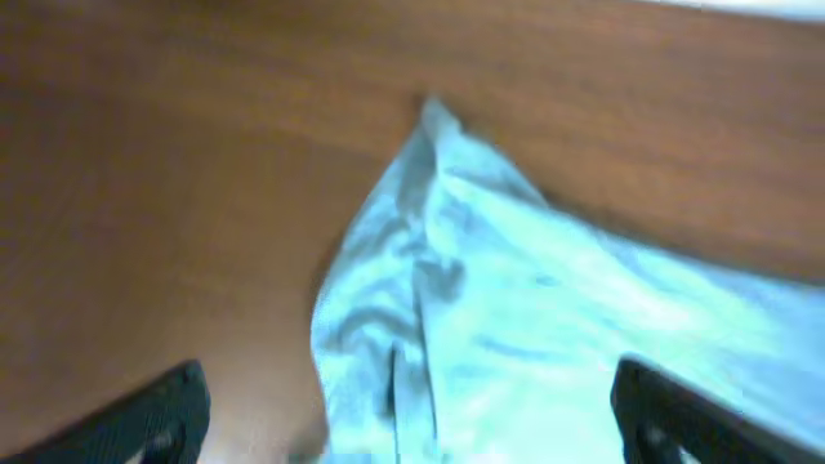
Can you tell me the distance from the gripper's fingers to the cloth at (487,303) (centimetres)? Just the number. 20.4
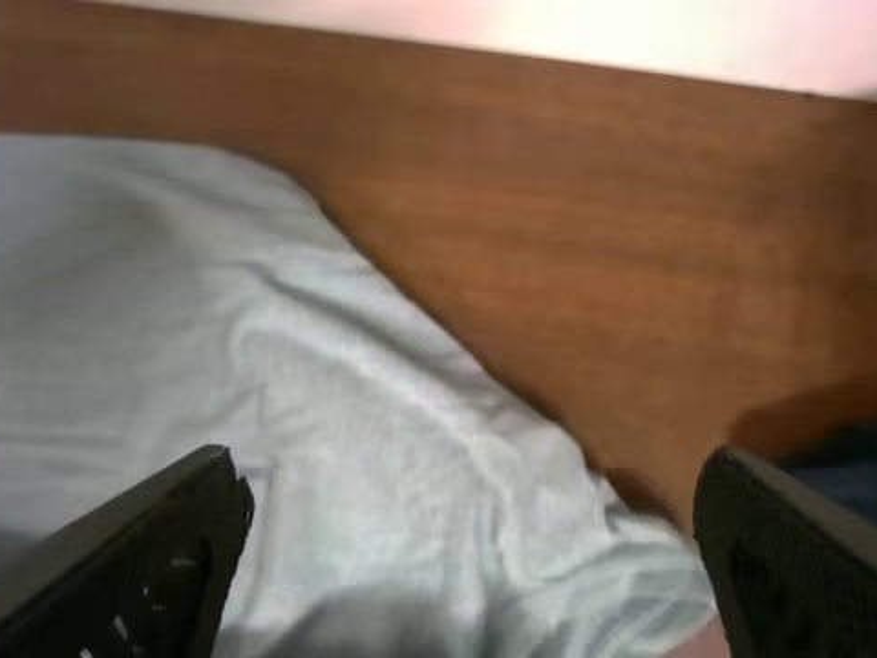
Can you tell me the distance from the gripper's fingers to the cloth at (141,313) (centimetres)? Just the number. 29.1
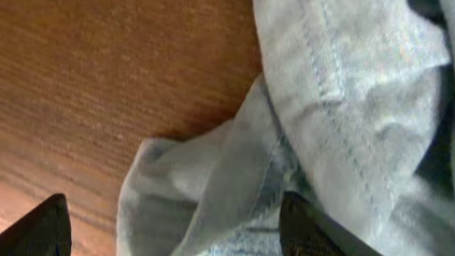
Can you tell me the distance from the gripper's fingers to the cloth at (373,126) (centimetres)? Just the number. 5.9
